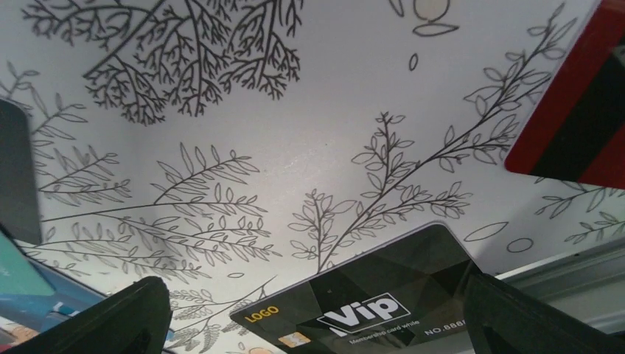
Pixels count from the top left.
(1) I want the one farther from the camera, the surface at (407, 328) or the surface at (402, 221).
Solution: the surface at (407, 328)
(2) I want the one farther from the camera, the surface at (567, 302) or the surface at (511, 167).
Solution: the surface at (567, 302)
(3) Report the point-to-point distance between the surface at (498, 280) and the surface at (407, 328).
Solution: 42 millimetres
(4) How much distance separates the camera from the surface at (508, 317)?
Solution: 76 millimetres
